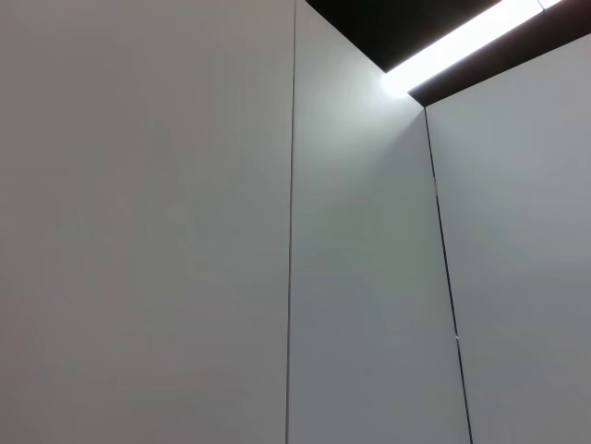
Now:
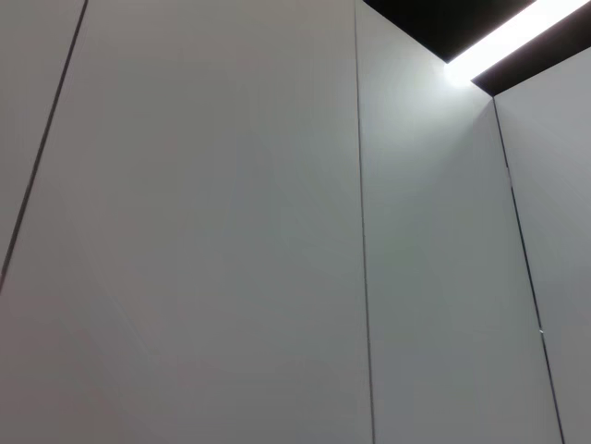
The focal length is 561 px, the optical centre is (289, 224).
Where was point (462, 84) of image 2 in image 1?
[397, 94]
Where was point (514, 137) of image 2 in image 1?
[442, 148]
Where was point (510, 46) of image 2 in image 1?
[444, 61]
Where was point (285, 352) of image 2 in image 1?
[204, 351]
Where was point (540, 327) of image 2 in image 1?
[456, 333]
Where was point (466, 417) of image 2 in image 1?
[382, 419]
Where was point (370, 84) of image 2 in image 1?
[307, 85]
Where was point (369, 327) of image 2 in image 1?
[292, 328]
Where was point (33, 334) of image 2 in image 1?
out of view
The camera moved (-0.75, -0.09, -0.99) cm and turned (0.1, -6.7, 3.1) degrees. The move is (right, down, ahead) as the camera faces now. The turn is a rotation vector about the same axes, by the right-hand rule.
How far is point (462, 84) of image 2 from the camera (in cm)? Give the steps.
Match in image 1: (397, 94)
Lens distortion: small
Corrected for the turn = (397, 94) rotated by (-0.1, 6.7, -3.1) degrees = (459, 84)
Disparity in x = 459 - 462 = -3 px, too small to triangulate
Estimated depth ≈ 115.1 cm
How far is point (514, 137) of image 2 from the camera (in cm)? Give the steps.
Match in image 1: (442, 148)
Lens distortion: small
Corrected for the turn = (442, 148) rotated by (-0.1, 6.7, -3.1) degrees = (510, 136)
Disparity in x = 510 - 514 = -4 px, too small to triangulate
Estimated depth ≈ 119.2 cm
